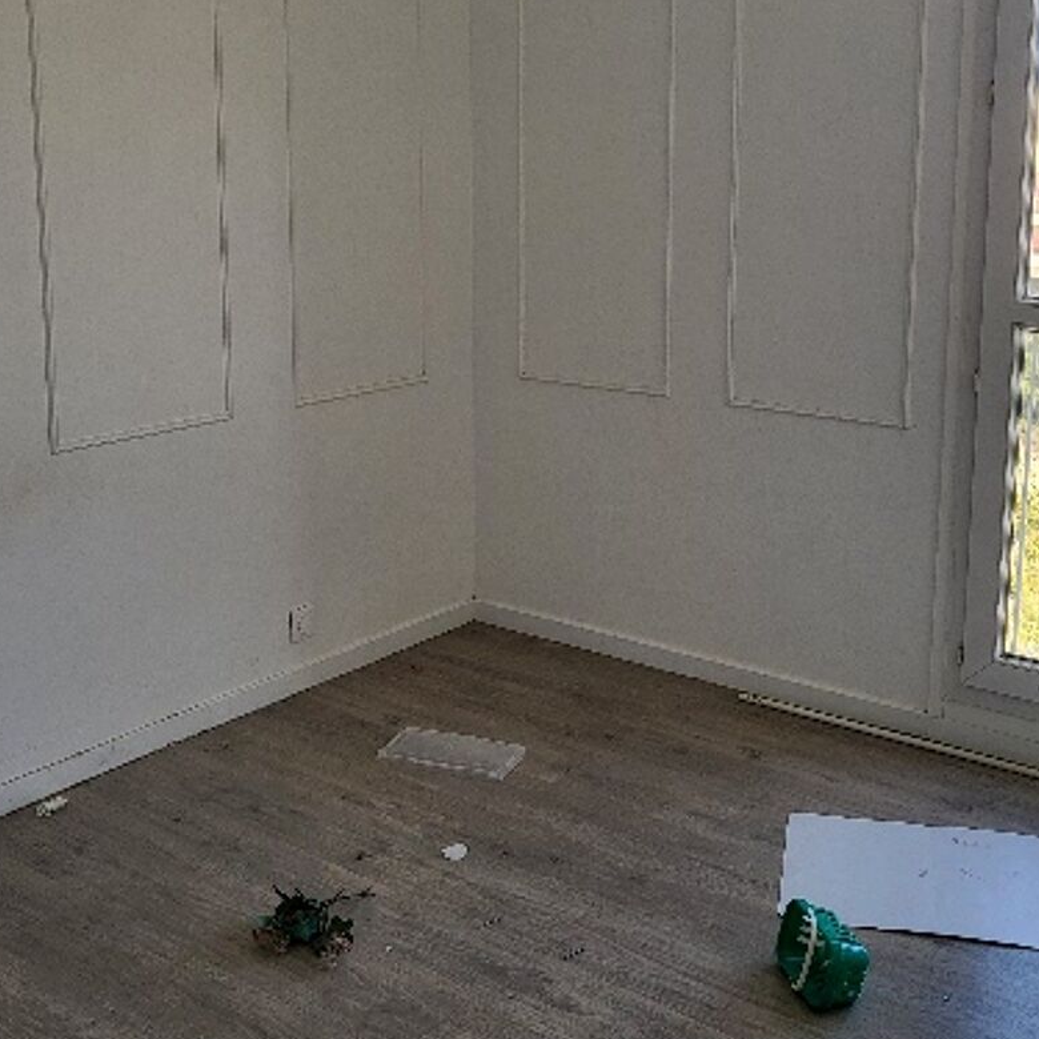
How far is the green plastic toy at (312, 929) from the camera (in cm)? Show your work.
Edges: (253, 931), (354, 933)
Actual span ≈ 18.9 cm
Span in pixels = sqrt((354 - 253)^2 + (933 - 931)^2) = 101 px
Focal length ≈ 1330 px
Depth = focal length * actual span / span in pixels = 1330 * 18.9 / 101 = 248.9 cm
